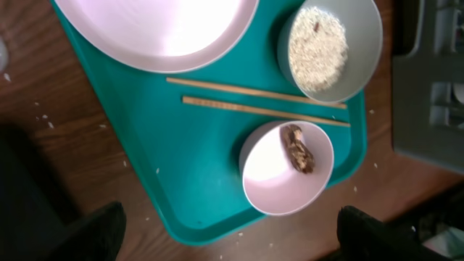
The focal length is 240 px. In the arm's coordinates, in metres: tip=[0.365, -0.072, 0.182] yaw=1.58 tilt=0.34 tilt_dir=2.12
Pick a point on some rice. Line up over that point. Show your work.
Rice: pixel (317, 46)
Going straight down, the gripper lands at: (184, 116)
Gap right in the picture ~ 0.156 m
Gap up in the picture ~ 0.079 m
Picture right, in the arm's axes = (cos(yaw), sin(yaw)) = (cos(1.58), sin(1.58)) = (-0.009, 1.000)
Picture up, in the arm's axes = (-sin(yaw), cos(yaw)) = (-1.000, -0.009)
Move = gap right * picture right + gap up * picture up = 0.156 * (-0.009, 1.000) + 0.079 * (-1.000, -0.009) = (-0.080, 0.155) m
New position = tip + move = (0.365, -0.072) + (-0.080, 0.155) = (0.285, 0.083) m
Distance to move = sqrt((-0.080)**2 + 0.155**2) = 0.174 m
Lined up already (within 0.02 m)? 0.174 >= 0.02, so no
